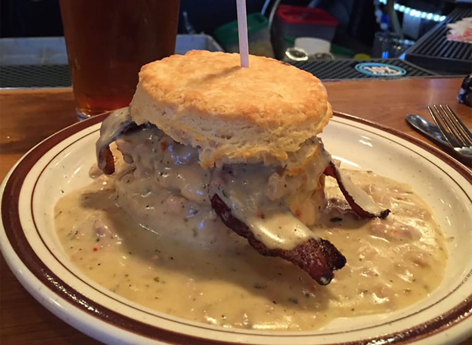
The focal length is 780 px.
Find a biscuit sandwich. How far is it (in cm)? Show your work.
Pixel: (233, 151)
Edge pixels: (137, 90), (384, 215)
Span in the image = sqrt((384 - 137)^2 + (215 - 90)^2) = 277 px
Actual span ≈ 14.8 cm
Depth = focal length * actual span / span in the image = 780 * 14.8 / 277 = 41.7 cm
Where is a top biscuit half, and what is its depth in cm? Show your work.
Pixel: (231, 105)
Edge pixels: (135, 92), (328, 118)
Span in the image = sqrt((328 - 135)^2 + (118 - 92)^2) = 195 px
Actual span ≈ 10.3 cm
Depth = focal length * actual span / span in the image = 780 * 10.3 / 195 = 41.2 cm
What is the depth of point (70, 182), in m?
0.466
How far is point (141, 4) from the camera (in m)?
0.522
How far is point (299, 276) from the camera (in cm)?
41.4
